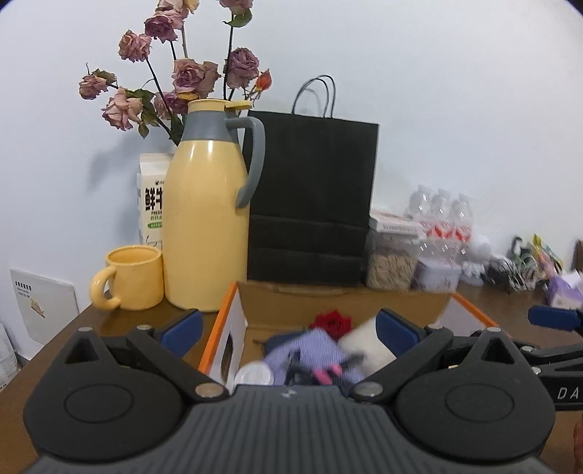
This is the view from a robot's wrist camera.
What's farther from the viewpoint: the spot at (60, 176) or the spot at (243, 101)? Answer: Farther: the spot at (60, 176)
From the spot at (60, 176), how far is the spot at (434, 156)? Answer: Around 103.3 cm, point to point.
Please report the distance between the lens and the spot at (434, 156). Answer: It's about 58.3 cm away.
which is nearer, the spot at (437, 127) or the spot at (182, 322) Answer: Should be the spot at (182, 322).
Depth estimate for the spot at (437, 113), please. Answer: Close to 55.3 cm.
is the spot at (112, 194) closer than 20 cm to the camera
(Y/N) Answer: N
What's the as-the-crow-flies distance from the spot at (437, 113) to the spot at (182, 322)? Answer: The distance is about 70.5 cm.
